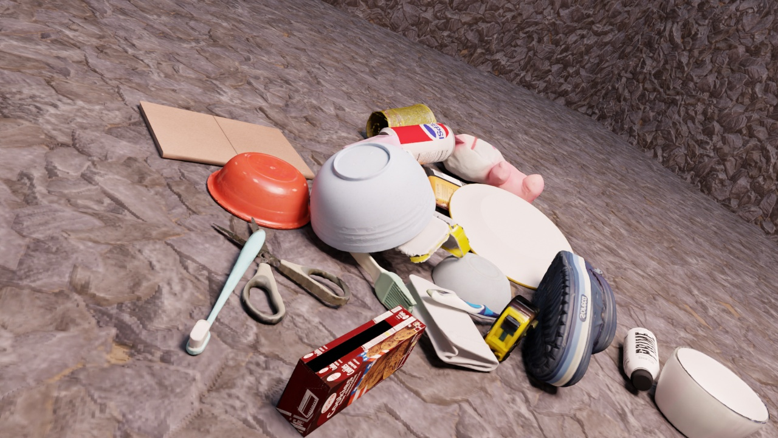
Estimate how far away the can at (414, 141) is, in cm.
98.2
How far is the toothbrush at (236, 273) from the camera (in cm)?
49.6
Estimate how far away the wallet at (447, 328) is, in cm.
59.1
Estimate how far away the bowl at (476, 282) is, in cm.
70.0
